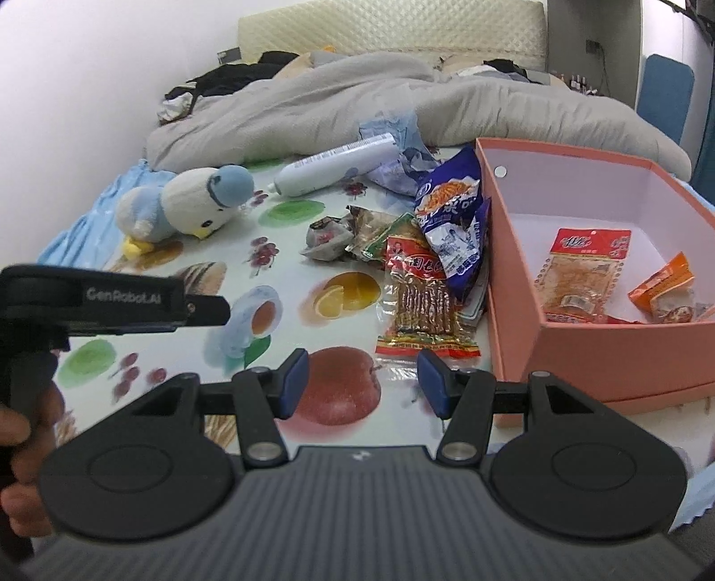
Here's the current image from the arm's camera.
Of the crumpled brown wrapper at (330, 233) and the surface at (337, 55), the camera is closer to the crumpled brown wrapper at (330, 233).
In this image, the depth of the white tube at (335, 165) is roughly 538 mm.
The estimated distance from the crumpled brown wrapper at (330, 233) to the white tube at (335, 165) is 192 mm.
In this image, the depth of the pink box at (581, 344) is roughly 157 mm.
